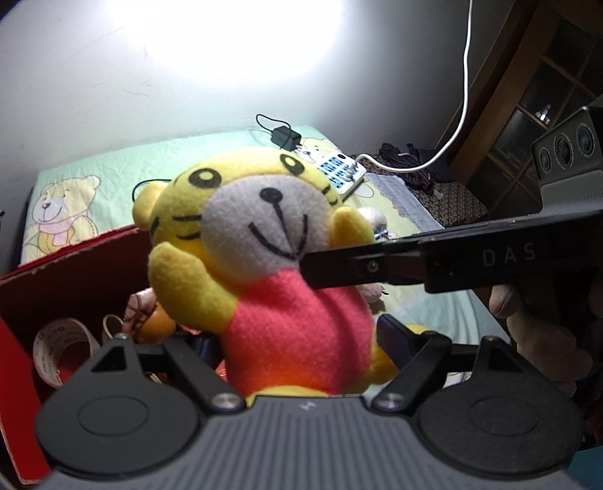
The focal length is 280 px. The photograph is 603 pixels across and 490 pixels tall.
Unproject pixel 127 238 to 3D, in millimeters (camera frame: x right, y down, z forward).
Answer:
(-174, -11, 224)

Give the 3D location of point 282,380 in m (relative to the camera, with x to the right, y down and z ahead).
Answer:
(-0.012, 0.055, 0.109)

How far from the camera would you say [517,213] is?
4.063 ft

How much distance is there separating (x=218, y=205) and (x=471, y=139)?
1.641 meters

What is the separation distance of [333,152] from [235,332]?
2.258 ft

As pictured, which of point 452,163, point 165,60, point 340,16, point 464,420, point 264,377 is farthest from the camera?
point 452,163

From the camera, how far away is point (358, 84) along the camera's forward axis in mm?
774

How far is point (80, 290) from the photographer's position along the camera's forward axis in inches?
8.27

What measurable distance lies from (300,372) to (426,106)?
1.296 meters

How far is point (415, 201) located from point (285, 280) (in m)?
0.922

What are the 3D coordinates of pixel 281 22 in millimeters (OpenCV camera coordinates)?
(-68, -524, 483)

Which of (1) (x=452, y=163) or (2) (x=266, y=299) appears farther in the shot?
(1) (x=452, y=163)

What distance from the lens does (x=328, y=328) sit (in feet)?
0.403

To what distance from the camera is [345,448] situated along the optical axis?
0.045 m

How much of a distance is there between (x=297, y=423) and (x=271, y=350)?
61mm

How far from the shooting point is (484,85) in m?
1.052

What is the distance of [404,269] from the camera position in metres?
0.111

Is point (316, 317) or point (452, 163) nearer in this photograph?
point (316, 317)

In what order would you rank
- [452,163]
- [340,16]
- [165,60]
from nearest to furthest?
[165,60] < [340,16] < [452,163]

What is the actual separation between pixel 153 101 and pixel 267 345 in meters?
0.596

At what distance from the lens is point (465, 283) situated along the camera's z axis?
0.087m

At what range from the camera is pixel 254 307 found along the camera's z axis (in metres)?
0.120

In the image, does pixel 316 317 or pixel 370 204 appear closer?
pixel 316 317
